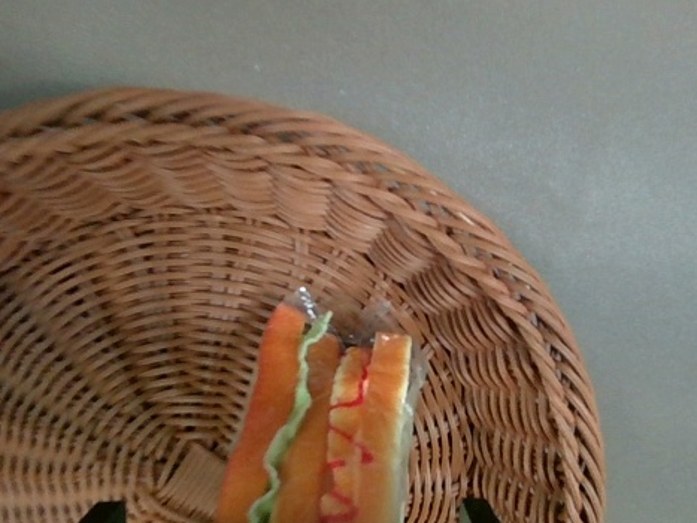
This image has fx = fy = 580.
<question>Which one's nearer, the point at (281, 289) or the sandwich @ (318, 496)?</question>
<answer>sandwich @ (318, 496)</answer>
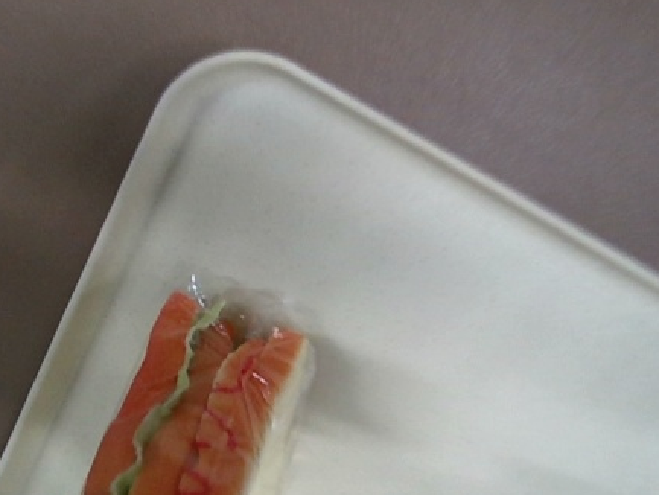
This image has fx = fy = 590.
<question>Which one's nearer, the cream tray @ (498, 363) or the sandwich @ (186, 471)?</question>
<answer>sandwich</answer>
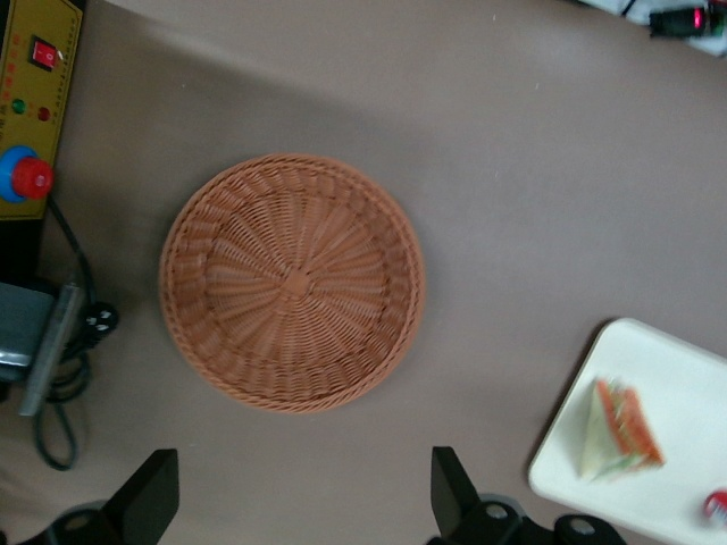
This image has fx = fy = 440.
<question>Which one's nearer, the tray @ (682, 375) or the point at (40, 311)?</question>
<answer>point at (40, 311)</answer>
